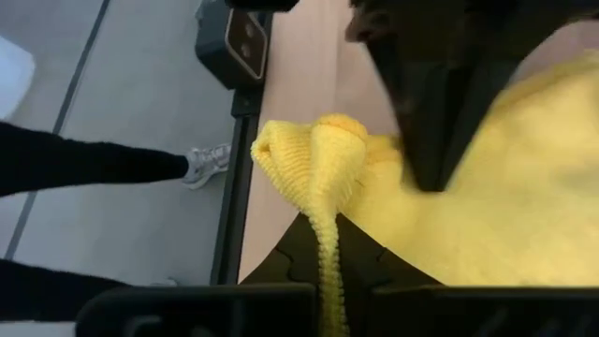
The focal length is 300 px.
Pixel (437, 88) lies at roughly 0.11 meters from the camera.
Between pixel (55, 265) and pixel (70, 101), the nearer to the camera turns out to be pixel (55, 265).
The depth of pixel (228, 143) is 1.25 meters.
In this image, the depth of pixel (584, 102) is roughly 0.14 meters.
